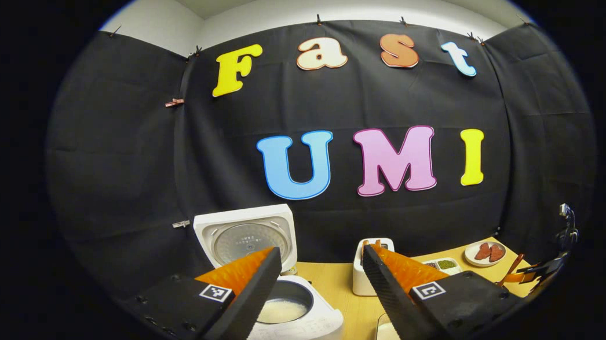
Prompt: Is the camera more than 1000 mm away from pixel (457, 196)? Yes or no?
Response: No.

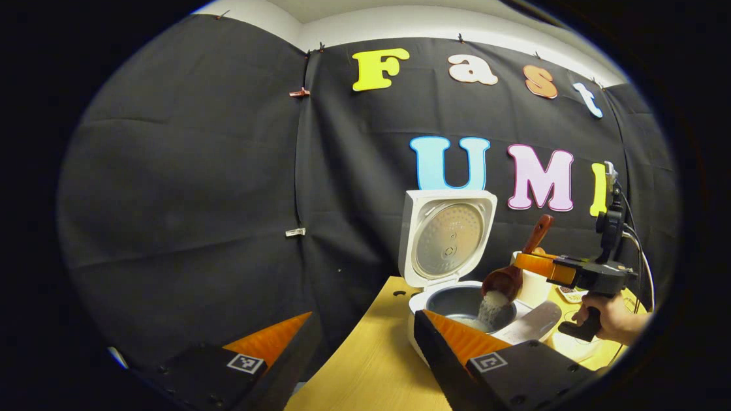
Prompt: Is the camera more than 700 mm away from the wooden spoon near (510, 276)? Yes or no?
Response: No.

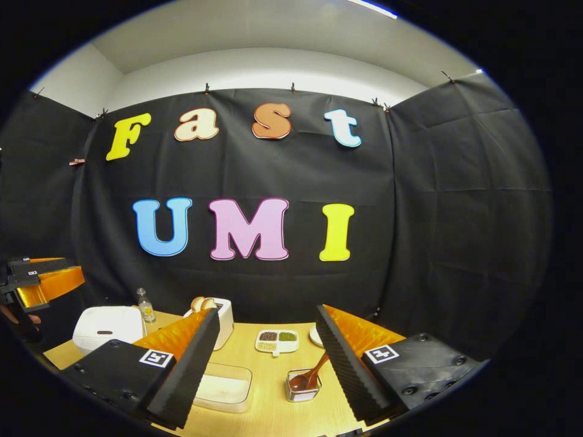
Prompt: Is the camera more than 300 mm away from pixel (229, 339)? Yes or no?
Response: Yes.

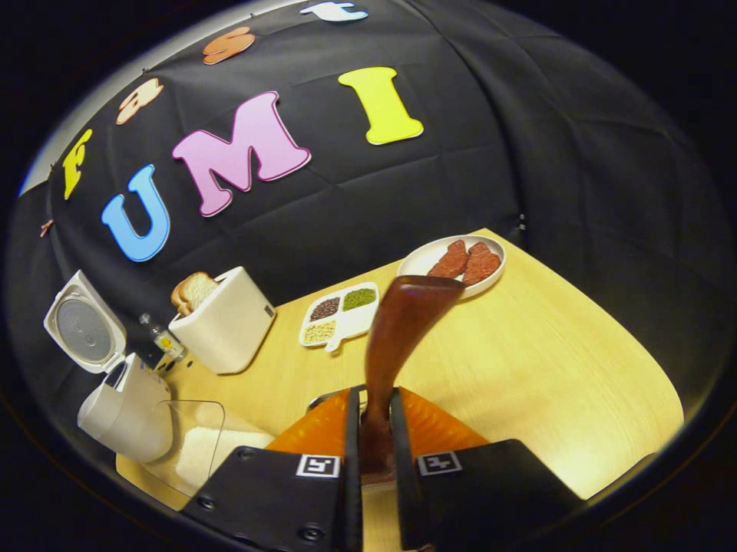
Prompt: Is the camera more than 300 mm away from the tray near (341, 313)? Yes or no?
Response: Yes.

